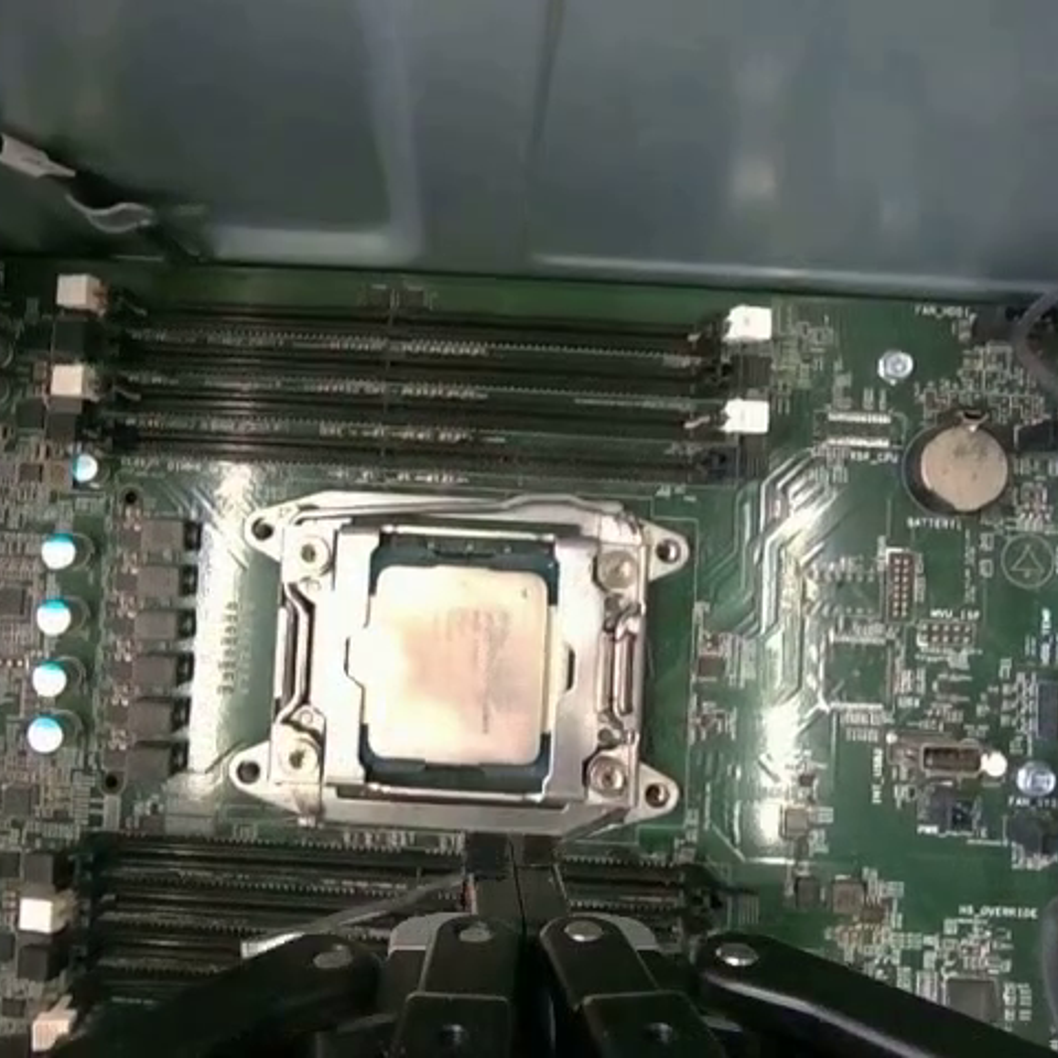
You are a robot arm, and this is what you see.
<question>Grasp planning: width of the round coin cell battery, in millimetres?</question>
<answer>23 mm.</answer>
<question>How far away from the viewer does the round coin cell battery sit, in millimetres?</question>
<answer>198 mm.</answer>
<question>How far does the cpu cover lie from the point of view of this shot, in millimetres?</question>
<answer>196 mm.</answer>
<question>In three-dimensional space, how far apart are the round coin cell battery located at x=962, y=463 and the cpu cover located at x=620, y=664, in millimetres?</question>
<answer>91 mm.</answer>
